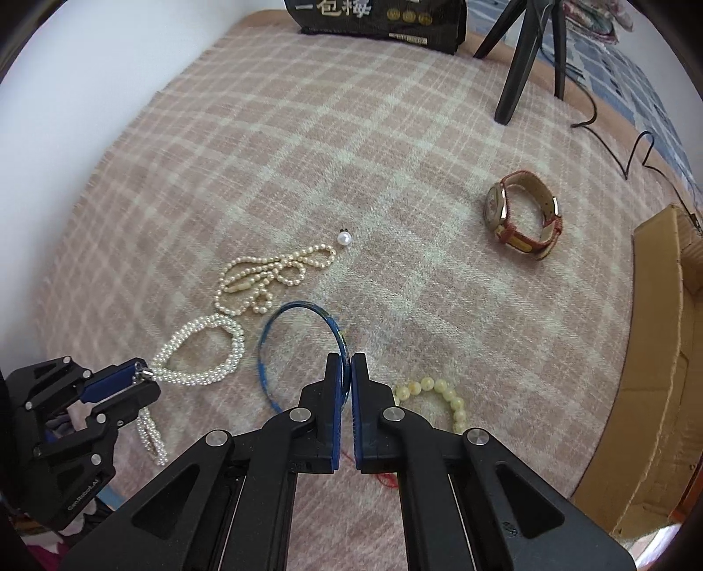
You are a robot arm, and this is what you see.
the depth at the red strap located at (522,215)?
149 millimetres.
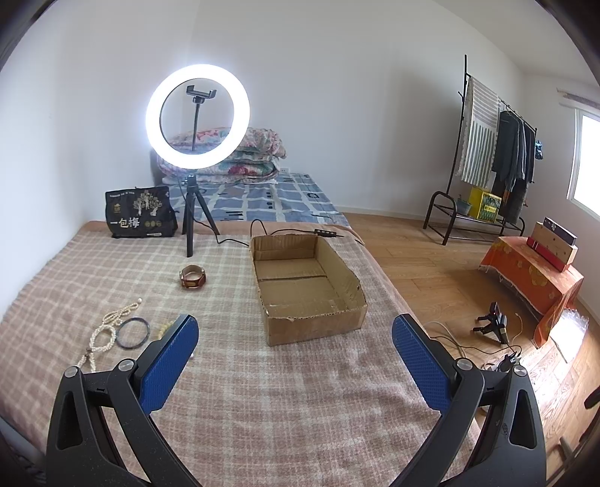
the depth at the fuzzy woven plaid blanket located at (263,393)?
259 millimetres.
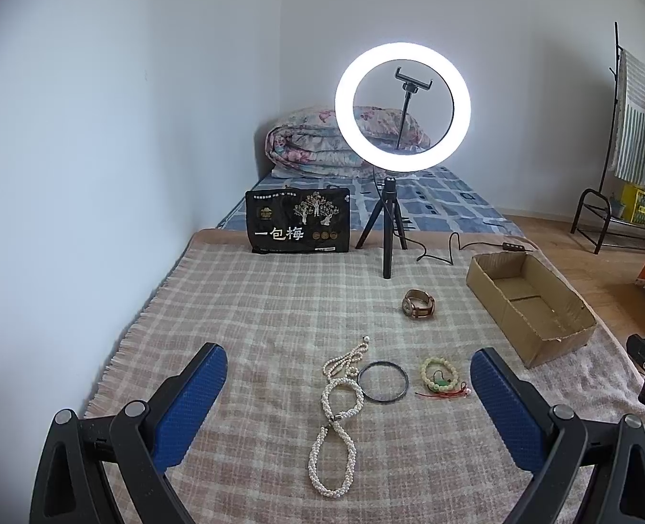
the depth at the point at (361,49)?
1376 millimetres.
